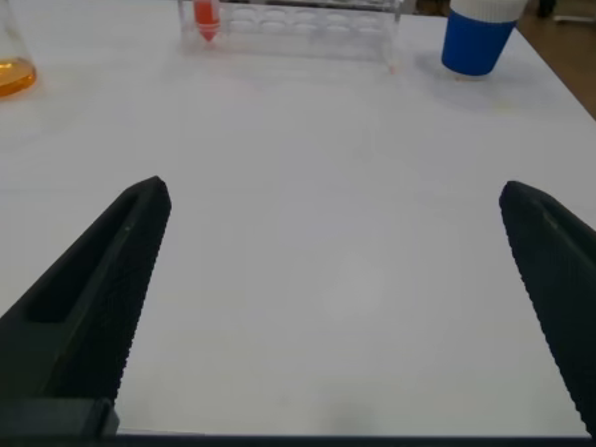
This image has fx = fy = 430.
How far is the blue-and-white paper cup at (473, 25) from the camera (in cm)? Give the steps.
Actual span ≈ 6.6 cm
Opposite edges: (447, 21), (511, 31)
Span in the image = sqrt((511 - 447)^2 + (31 - 21)^2) = 65 px
Distance from the camera = focal length * actual span / span in the image = 430 * 6.6 / 65 = 43.7 cm
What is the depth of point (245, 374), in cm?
23.4
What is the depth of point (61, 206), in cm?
31.5
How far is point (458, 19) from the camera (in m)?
0.448
